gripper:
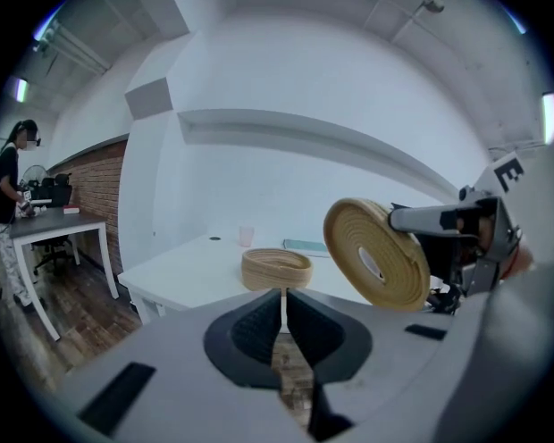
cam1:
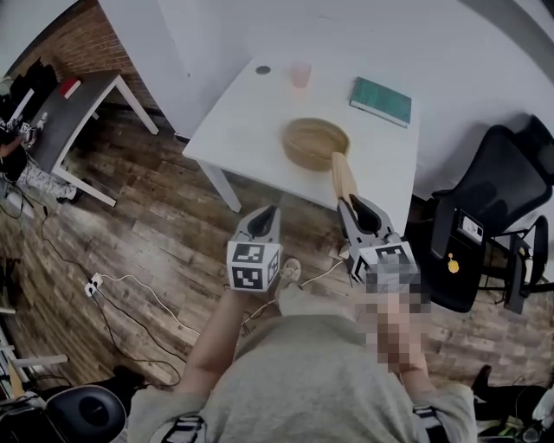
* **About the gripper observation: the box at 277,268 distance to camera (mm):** 318
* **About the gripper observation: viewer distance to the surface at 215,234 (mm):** 803
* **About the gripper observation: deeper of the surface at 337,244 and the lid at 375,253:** surface at 337,244
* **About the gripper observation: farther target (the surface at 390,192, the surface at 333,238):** surface at 390,192
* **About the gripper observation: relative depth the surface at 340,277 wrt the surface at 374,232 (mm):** 302
